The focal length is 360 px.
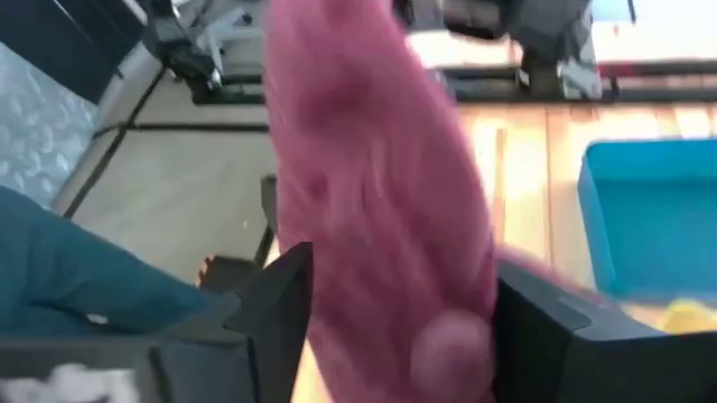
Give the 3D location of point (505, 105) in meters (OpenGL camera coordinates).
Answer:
(0.235, 0.155, -0.576)

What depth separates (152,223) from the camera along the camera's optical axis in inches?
75.45

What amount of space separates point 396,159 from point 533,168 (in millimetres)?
486

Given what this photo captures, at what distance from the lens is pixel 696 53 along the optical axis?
0.528m

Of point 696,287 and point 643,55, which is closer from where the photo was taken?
point 696,287

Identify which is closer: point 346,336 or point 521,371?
point 521,371

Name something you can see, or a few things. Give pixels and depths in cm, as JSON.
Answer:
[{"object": "maroon cloth", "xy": [387, 225], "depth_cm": 8.7}]

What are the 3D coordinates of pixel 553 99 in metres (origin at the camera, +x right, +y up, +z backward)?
(0.298, 0.158, -0.547)

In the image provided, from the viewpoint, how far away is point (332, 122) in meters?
0.094

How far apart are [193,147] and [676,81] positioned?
220.2cm

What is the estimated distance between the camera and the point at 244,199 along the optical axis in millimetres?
1840

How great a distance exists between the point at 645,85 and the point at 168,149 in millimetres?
2319

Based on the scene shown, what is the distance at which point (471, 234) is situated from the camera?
0.267 ft

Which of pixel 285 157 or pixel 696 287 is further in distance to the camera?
pixel 696 287

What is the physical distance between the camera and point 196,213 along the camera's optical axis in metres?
1.873

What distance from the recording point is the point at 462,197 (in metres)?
0.081

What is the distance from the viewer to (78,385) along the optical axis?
3.4 centimetres

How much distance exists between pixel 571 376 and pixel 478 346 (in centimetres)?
2.2
